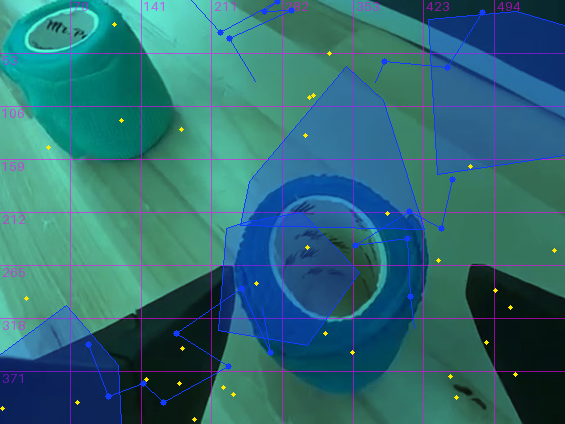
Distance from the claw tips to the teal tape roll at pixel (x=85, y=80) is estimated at twelve centimetres.
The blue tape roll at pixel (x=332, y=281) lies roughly three centimetres from the fingertips.
